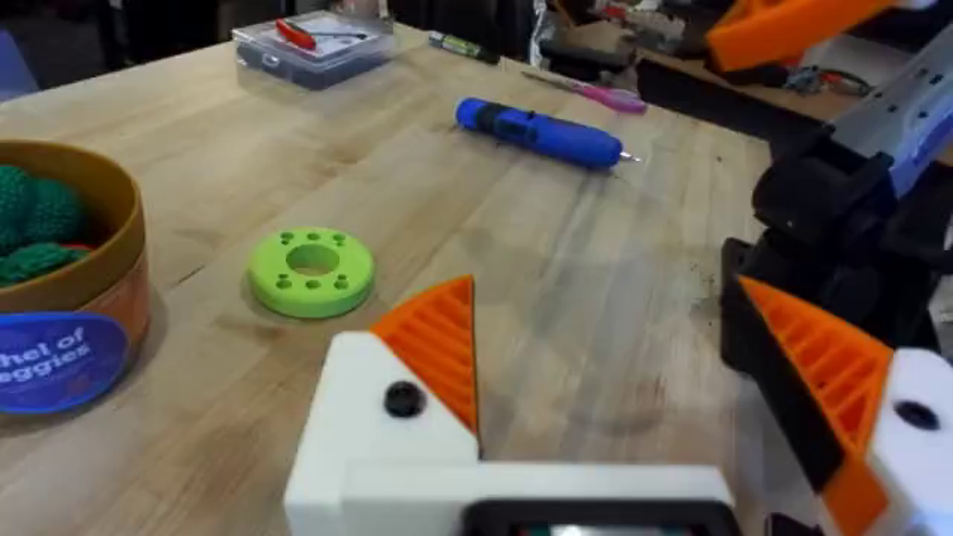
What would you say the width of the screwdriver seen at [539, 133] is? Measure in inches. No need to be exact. 2 in
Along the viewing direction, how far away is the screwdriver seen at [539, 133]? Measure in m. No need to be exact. 0.64 m
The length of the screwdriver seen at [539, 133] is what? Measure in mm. 248 mm
